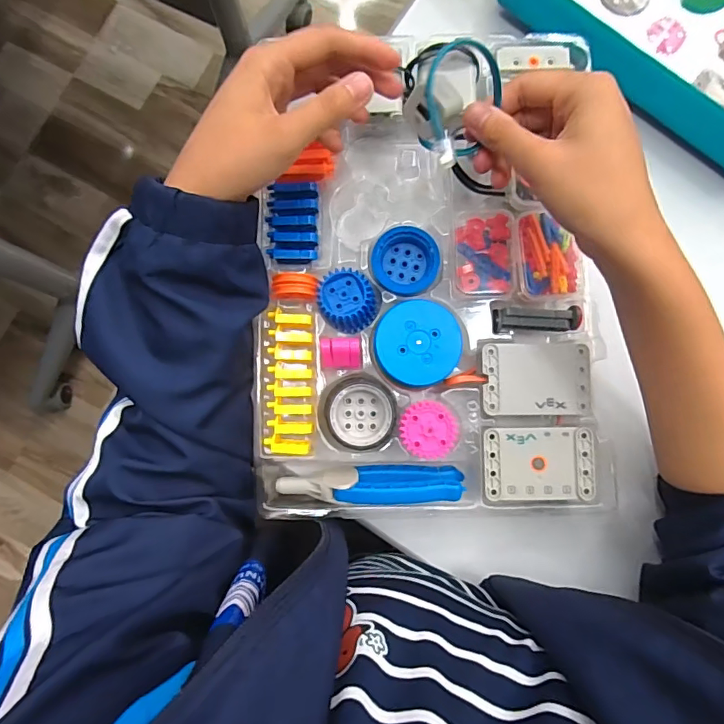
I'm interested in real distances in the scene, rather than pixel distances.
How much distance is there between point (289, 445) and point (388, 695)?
181 millimetres

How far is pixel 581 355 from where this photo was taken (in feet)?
1.103

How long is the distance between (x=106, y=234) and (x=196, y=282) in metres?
0.066

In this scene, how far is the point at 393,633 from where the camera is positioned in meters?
0.214

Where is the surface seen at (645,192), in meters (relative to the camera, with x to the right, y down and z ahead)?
(0.151, -0.090, 0.256)

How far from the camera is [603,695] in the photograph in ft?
0.602

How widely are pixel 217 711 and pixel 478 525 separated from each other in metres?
0.251

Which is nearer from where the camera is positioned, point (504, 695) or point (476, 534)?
point (504, 695)

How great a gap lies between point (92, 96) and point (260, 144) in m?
1.015

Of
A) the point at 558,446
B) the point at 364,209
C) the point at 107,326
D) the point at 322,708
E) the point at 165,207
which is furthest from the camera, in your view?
the point at 364,209

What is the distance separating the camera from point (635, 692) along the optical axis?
0.177m

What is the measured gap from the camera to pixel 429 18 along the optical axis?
1.303 ft

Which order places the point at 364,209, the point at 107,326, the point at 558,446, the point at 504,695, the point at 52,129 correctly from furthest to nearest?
1. the point at 52,129
2. the point at 364,209
3. the point at 558,446
4. the point at 107,326
5. the point at 504,695

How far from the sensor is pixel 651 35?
1.257 feet

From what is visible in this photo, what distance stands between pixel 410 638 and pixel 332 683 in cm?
4.8

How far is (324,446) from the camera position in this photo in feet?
1.099

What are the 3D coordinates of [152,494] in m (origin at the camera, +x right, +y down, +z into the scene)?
(-0.136, 0.086, 0.311)

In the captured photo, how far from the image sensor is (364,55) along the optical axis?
281mm

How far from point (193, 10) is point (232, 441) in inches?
32.75

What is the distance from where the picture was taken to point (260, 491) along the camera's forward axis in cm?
33.2

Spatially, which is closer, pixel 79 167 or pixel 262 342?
pixel 262 342

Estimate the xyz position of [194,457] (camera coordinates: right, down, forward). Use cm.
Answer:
(-10.9, 6.3, 31.3)

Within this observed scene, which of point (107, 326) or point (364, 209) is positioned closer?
point (107, 326)
